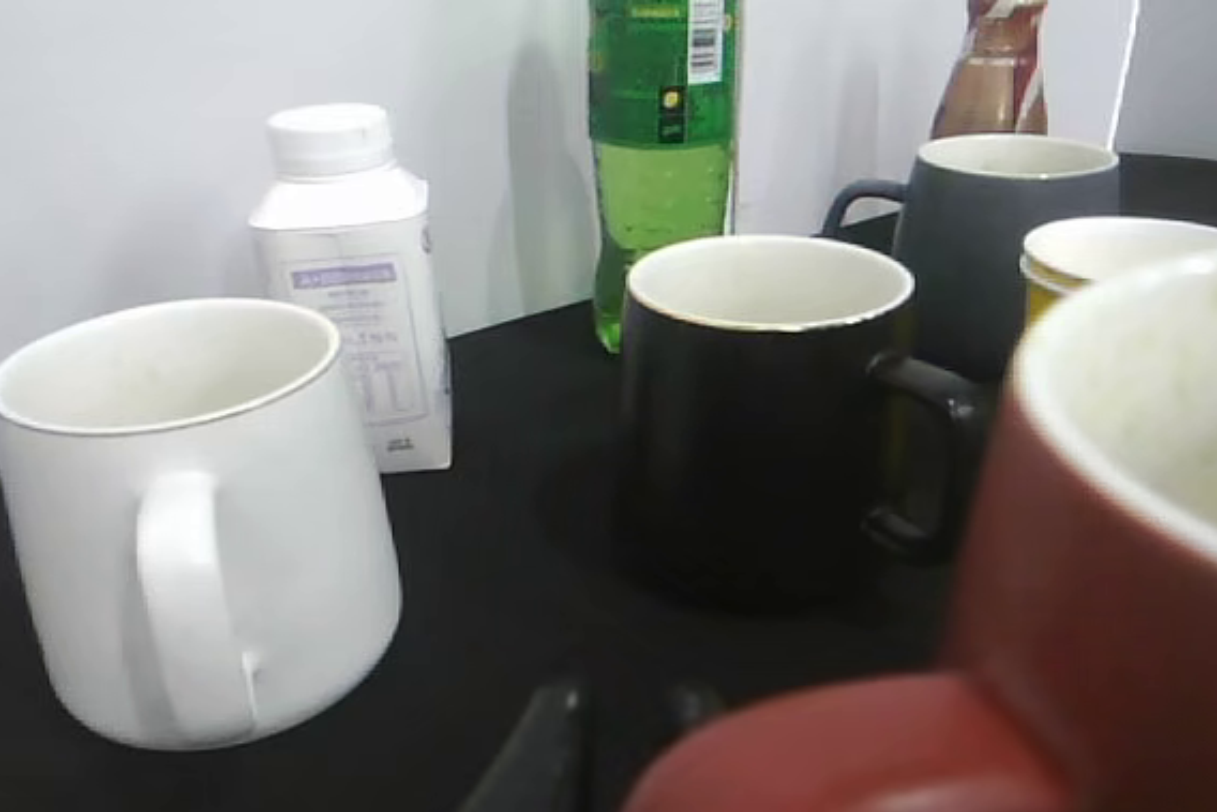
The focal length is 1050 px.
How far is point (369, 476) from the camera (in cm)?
27.2
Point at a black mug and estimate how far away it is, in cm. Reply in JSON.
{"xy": [765, 365], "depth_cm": 27.1}
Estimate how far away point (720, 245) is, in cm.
33.3
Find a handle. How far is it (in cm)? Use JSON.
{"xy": [204, 669], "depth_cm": 20.6}
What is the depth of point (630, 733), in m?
0.255
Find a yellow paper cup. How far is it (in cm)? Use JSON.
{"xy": [1119, 247], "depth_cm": 34.8}
